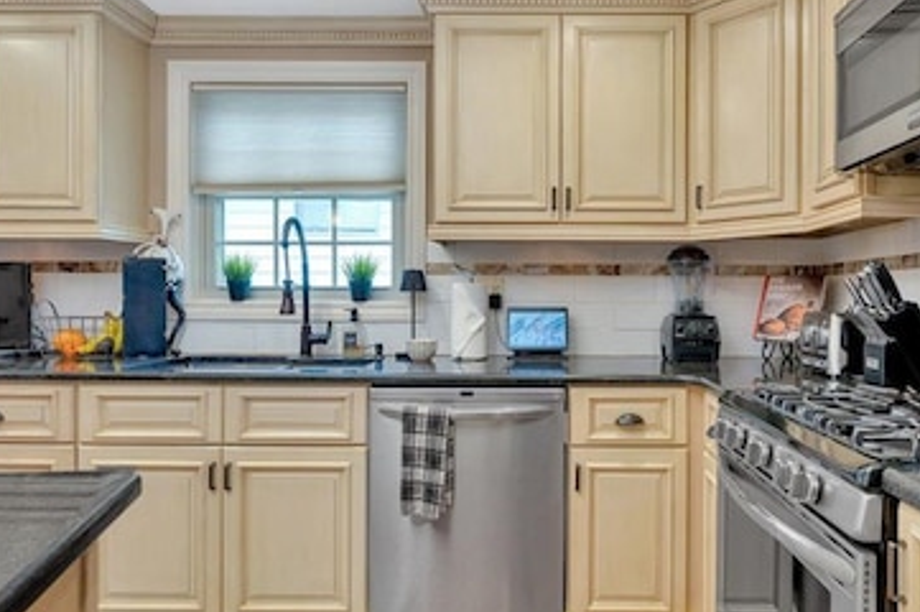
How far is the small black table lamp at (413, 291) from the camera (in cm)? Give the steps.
Edge pixels: (413, 268), (413, 340)
Physical size ≈ 28.1 cm
Apparent size = 340 − 268 = 72 px
Focal length ≈ 770 px
Distance = focal length × physical size / apparent size = 770 × 28.1 / 72 = 300.5 cm
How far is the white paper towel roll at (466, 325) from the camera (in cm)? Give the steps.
Edge pixels: (468, 281), (468, 361)
Physical size ≈ 30.6 cm
Apparent size = 361 − 281 = 80 px
Distance = focal length × physical size / apparent size = 770 × 30.6 / 80 = 294.5 cm
